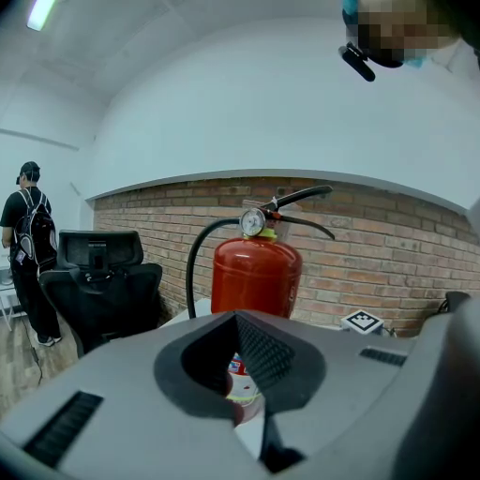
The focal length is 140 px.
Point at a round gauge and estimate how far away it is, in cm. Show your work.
Position in the image: (251, 222)
Edge pixels: (252, 209), (252, 235)
Size in the image = 235 − 209 = 26 px
Real size ≈ 3.5 cm
Distance from the camera = focal length × real size ÷ size in the image = 140 × 3.5 ÷ 26 = 18.8 cm
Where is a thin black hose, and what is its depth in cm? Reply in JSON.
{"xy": [222, 222], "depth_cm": 23.5}
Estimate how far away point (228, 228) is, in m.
0.75
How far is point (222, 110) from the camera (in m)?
0.57
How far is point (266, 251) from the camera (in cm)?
16.1
